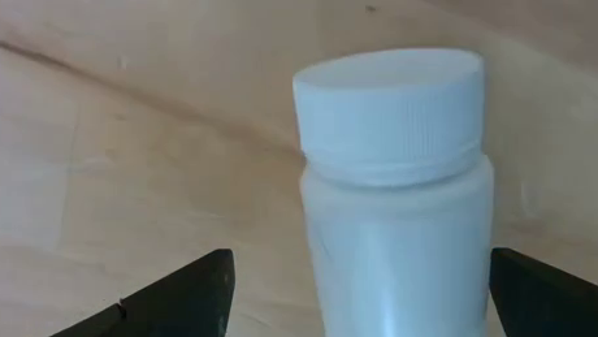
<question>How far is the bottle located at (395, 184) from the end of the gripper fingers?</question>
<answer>Approx. 0.039 m</answer>
